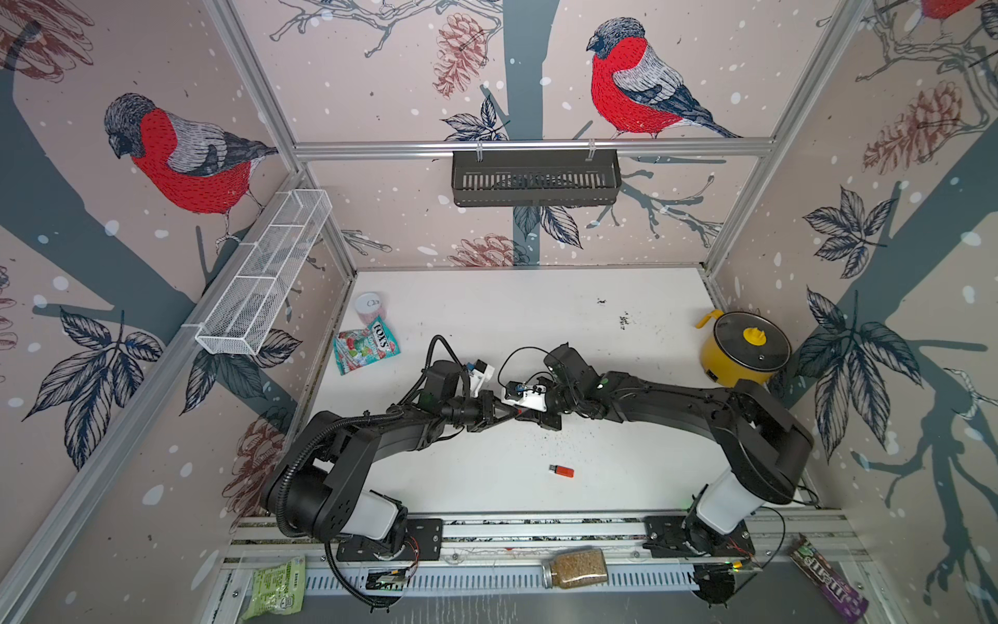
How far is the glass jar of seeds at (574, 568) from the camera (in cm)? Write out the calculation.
Actual size ≈ 11.9 cm
Opposite edges: (541, 574), (606, 563)
Apparent size = sqrt((606 - 541)^2 + (574 - 563)^2) = 66 px
Focal length ≈ 380 px
Depth = focal length * actual size / apparent size = 380 * 11.9 / 66 = 68.5 cm
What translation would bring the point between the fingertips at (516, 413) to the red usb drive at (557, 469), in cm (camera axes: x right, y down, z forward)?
9.0, 12.0, -1.1
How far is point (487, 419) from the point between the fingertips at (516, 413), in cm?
10.5
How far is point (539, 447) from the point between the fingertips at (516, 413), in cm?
10.6
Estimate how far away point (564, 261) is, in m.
1.260
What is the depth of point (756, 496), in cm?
48.5
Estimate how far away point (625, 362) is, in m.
1.027
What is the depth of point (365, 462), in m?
0.462
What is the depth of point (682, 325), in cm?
108.4
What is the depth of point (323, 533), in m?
0.424
